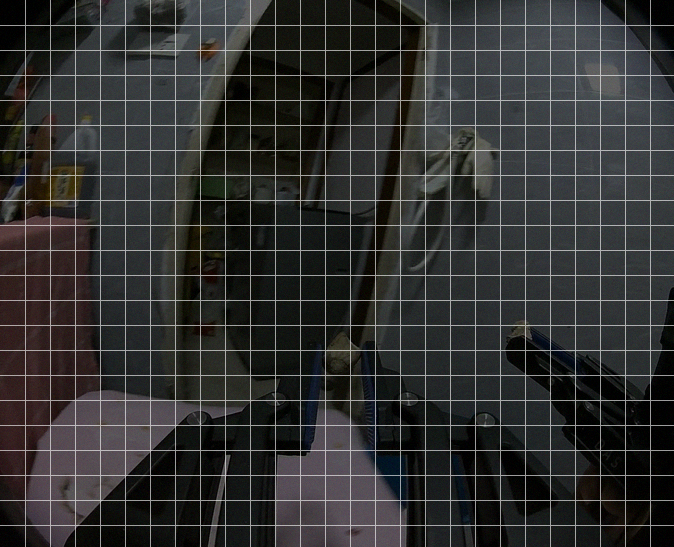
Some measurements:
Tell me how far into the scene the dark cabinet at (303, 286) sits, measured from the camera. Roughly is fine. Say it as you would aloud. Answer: forty-six inches
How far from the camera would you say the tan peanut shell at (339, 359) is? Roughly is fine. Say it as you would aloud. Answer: five inches
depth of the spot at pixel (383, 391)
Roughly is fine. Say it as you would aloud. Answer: three inches
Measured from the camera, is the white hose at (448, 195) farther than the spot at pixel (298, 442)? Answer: yes
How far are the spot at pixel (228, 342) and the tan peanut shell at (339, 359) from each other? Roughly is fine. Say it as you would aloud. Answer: sixty-one inches
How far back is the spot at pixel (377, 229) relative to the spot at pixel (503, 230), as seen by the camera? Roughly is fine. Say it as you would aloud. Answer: twelve inches
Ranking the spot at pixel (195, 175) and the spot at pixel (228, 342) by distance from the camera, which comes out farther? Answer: the spot at pixel (228, 342)
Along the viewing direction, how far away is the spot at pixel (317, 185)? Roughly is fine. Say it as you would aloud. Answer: seventy-three inches
